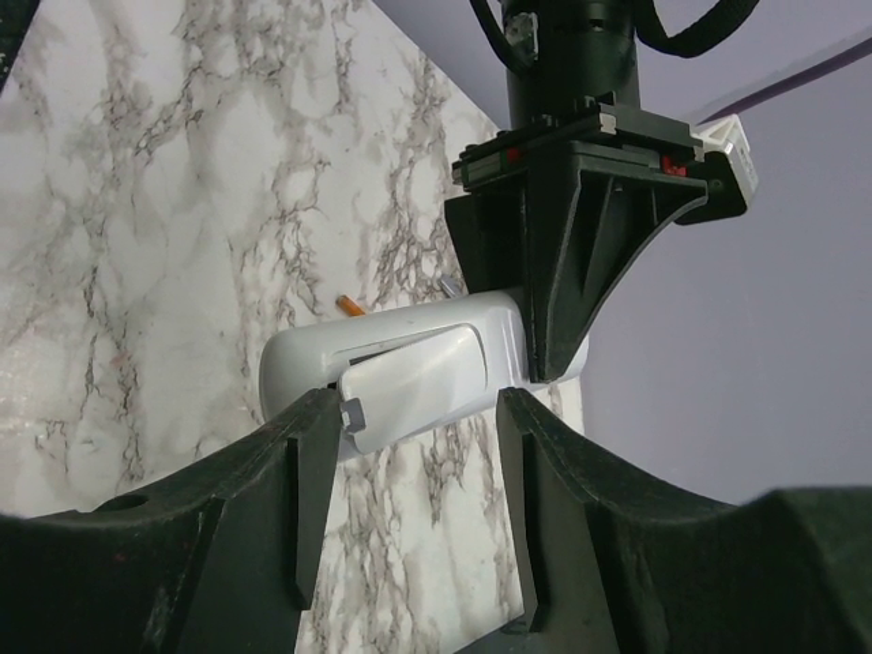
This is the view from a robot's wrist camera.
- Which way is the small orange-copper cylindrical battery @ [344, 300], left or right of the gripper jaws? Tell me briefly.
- To grasp the small orange-copper cylindrical battery @ [344, 300], the jaws have to slide left.
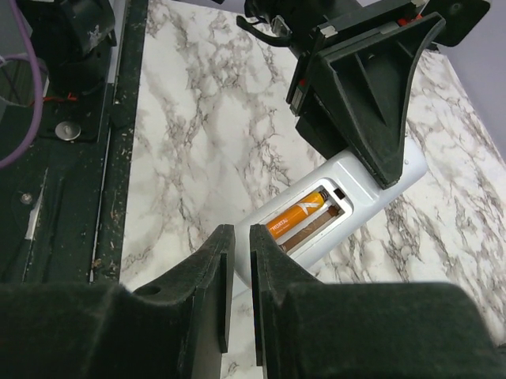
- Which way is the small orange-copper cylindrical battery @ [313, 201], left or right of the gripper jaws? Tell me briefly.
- To grasp the small orange-copper cylindrical battery @ [313, 201], the jaws have to slide right.
